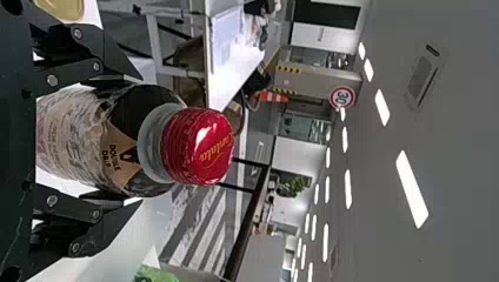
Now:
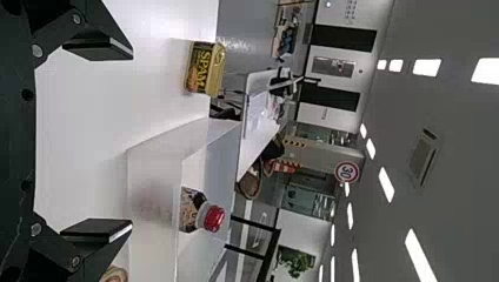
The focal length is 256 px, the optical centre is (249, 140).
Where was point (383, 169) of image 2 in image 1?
[379, 92]
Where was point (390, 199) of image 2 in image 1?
[385, 122]
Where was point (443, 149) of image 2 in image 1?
[444, 68]
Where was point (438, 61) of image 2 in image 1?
out of view
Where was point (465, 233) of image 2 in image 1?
[456, 153]
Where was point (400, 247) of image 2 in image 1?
[392, 167]
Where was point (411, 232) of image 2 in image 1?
[402, 152]
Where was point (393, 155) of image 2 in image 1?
[392, 76]
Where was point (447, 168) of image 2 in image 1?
[448, 88]
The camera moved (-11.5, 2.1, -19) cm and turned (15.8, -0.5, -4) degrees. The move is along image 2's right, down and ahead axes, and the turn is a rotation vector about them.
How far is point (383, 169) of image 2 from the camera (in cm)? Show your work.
In image 1: (379, 92)
Lens distortion: small
With the camera's turn undone = (379, 92) rotated by (-15.8, 0.5, 4) degrees = (381, 172)
Parallax in y = 172 - 169 = 3 px, too small to triangulate
Depth by eye: about 568.5 cm
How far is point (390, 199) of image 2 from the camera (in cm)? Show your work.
In image 1: (385, 122)
Lens distortion: small
With the camera's turn undone = (385, 122) rotated by (-15.8, 0.5, 4) degrees = (390, 203)
Parallax in y = 203 - 199 = 4 px, too small to triangulate
Depth by eye: about 489.5 cm
